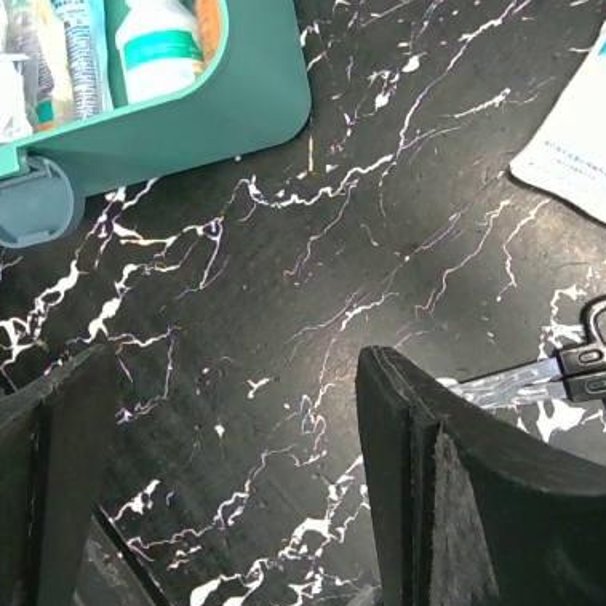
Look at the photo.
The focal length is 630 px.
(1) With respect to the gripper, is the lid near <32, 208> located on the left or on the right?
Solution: left
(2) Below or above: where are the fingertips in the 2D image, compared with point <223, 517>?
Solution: above
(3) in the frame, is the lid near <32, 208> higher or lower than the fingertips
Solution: higher
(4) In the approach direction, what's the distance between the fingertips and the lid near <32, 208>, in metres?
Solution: 0.111 m
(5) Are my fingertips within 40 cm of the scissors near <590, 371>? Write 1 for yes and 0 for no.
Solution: 1
